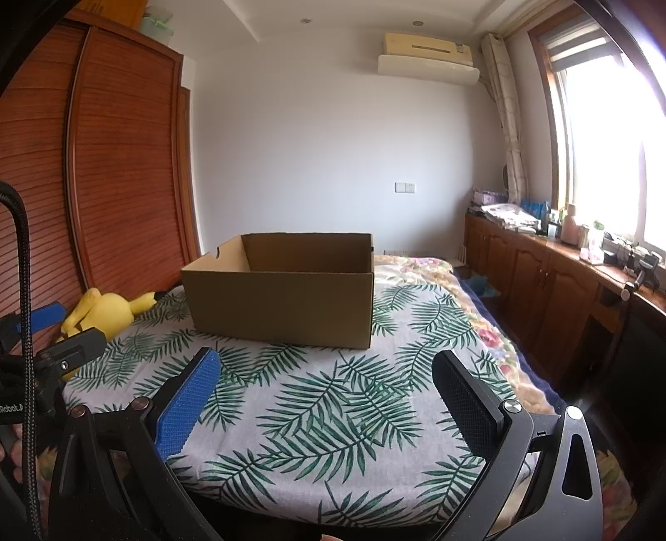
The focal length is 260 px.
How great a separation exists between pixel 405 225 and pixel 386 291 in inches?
69.33

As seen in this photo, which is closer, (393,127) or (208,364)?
(208,364)

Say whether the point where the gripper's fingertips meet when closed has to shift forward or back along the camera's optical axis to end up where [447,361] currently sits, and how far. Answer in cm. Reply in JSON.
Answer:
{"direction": "back", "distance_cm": 3.4}

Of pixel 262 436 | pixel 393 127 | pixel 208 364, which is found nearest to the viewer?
pixel 208 364

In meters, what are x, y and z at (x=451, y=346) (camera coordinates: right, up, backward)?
(0.194, -0.109, -0.355)

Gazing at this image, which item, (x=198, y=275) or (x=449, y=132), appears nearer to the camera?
(x=198, y=275)

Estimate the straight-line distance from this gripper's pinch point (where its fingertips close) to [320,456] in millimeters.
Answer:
160

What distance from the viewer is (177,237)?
123.8 cm

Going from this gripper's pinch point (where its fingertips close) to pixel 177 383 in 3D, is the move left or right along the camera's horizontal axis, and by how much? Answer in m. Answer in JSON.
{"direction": "left", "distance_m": 0.056}

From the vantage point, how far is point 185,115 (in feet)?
5.83

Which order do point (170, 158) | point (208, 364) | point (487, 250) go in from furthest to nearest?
1. point (487, 250)
2. point (170, 158)
3. point (208, 364)

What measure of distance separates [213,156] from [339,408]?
2.40 m

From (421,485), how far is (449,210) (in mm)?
2276

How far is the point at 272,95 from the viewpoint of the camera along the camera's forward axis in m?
1.79

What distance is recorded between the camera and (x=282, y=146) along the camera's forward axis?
6.448 ft

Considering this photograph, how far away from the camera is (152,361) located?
12.95 inches

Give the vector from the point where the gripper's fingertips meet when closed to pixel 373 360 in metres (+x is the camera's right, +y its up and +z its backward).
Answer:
(0.065, -0.083, -0.215)

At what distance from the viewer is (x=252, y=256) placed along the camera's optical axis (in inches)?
23.25

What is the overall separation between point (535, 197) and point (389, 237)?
1336 mm

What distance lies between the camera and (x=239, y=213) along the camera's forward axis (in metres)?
2.22

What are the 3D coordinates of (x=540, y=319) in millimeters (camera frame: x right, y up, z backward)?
(1190, -244, -1044)

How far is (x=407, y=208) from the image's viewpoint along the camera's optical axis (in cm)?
208.7

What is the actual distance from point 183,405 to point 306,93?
2.33 metres

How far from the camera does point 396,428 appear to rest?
0.23 meters

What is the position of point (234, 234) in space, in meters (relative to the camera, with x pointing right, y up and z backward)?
(-0.869, 0.393, -2.299)

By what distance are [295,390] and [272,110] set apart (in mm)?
2240

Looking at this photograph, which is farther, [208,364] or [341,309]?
[341,309]
